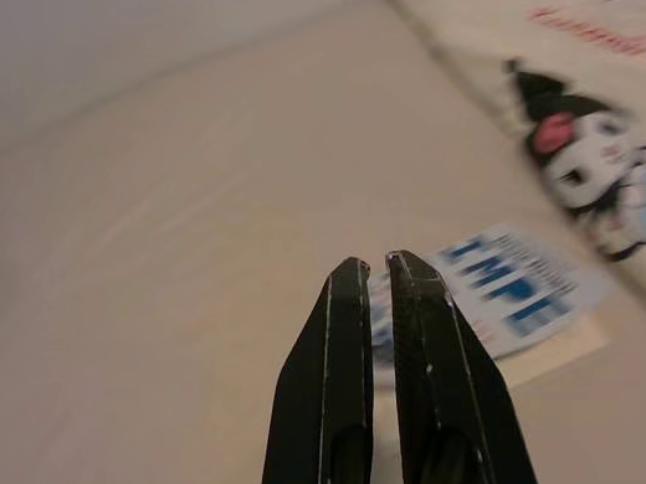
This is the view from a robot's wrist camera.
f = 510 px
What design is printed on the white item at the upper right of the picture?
It bears a cartoon character with a white face and a black hood with a pink mark, along with some red lettering.
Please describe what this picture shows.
The two black fingers of a gripper are seen above a pale surface on which lie a white oval item with blue lettering and, at the upper right, a white item printed with a cartoon character.
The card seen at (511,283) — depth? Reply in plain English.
Roughly 47.7 centimeters.
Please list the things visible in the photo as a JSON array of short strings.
["black gripper fingers", "white oval item with blue lettering", "pale rectangular piece beneath the oval item", "white item with a cartoon character print", "pale surface"]
